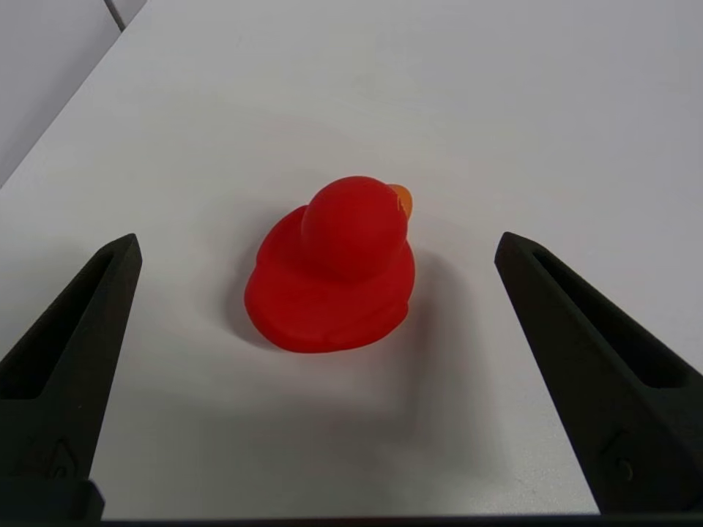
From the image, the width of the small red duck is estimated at 0.045 m.
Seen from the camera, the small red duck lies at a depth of 0.126 m.
